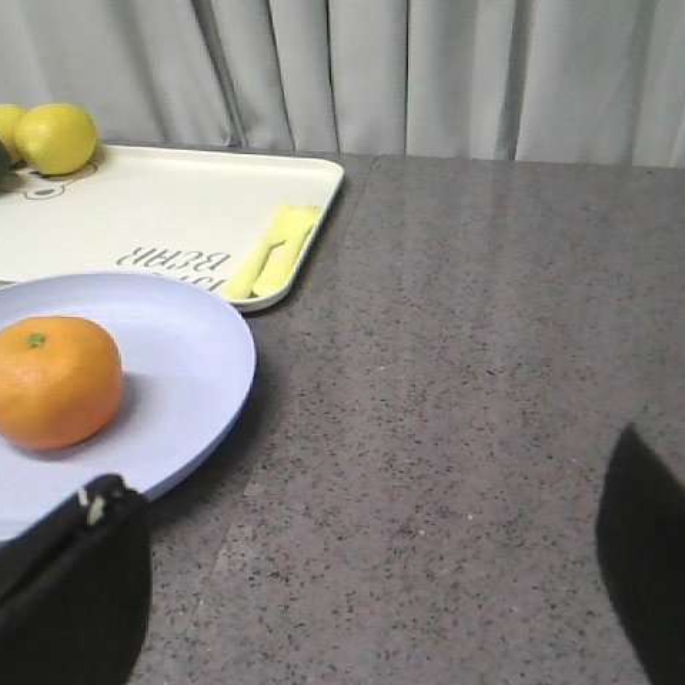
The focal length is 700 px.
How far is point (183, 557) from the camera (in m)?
0.325
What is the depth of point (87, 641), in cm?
9.6
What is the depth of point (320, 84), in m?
0.708
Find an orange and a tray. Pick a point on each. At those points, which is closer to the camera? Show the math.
Orange: at (46, 377), depth ≈ 34.8 cm
Tray: at (181, 214), depth ≈ 61.6 cm
Compare the depths: 34.8 < 61.6
Closer to the camera: orange
